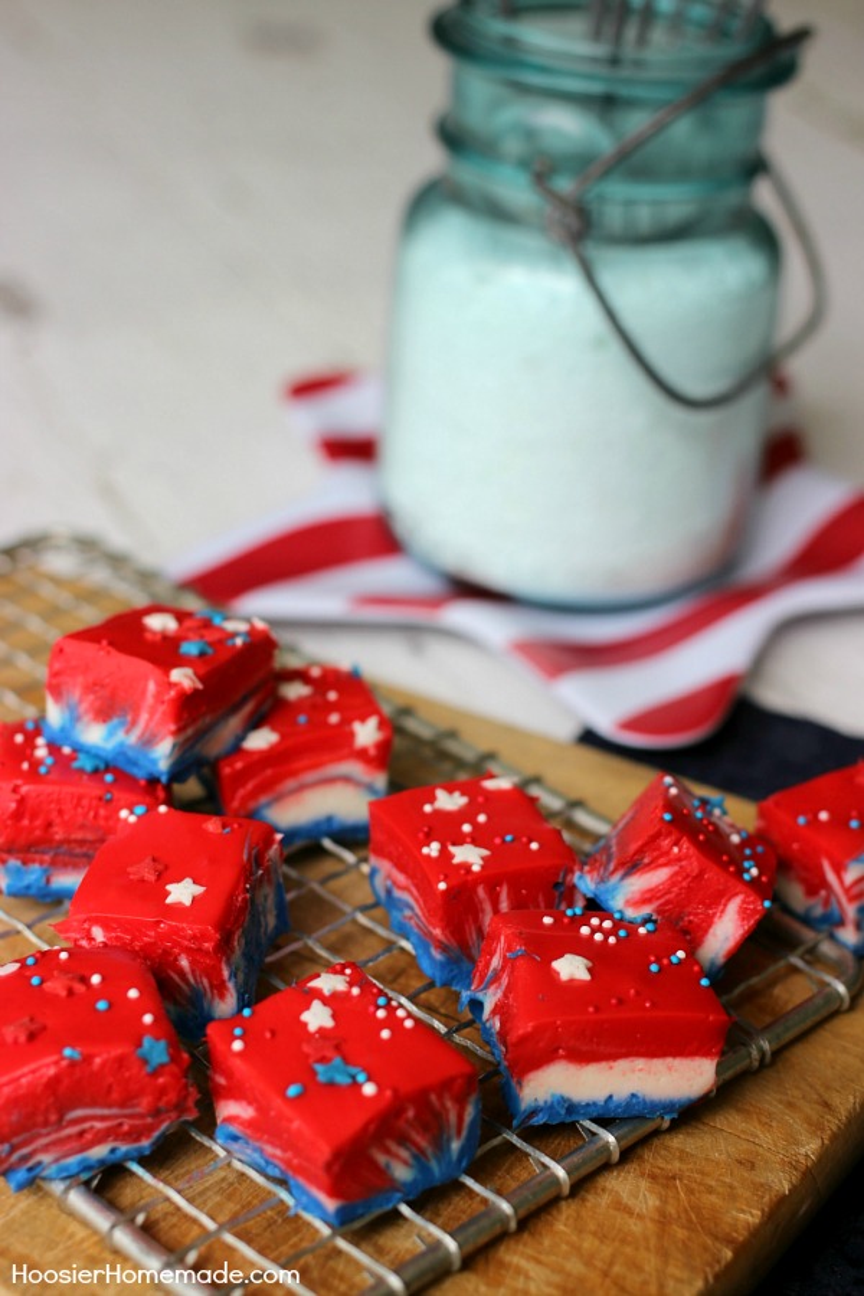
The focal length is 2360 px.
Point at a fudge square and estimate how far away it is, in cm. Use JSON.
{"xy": [343, 1096], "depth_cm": 30.5}
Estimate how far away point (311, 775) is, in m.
0.37
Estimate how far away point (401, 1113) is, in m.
0.30
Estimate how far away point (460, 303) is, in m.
0.42
